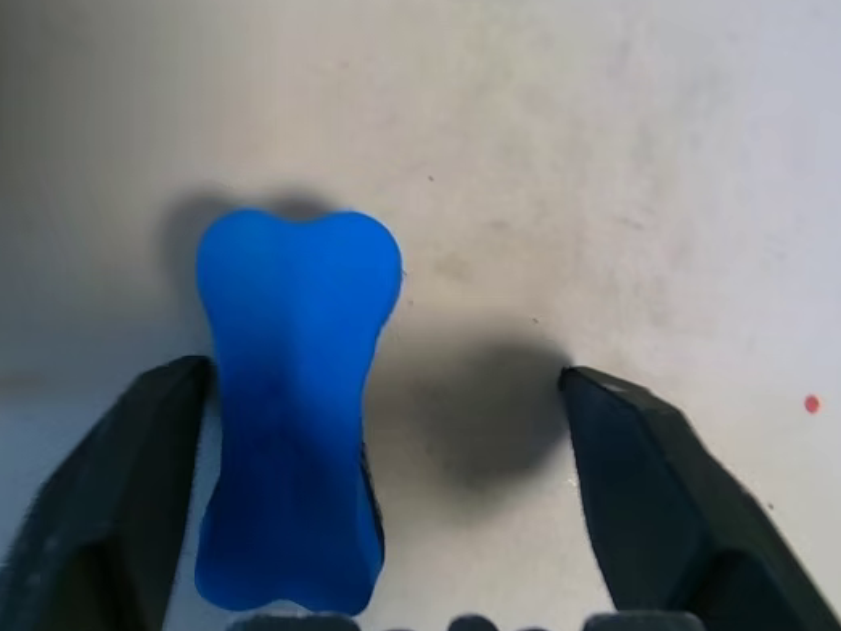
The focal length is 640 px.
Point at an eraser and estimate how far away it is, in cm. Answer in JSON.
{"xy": [293, 420], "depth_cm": 11.8}
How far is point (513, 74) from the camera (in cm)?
12.8
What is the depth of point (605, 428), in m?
0.11
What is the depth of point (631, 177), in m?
0.13
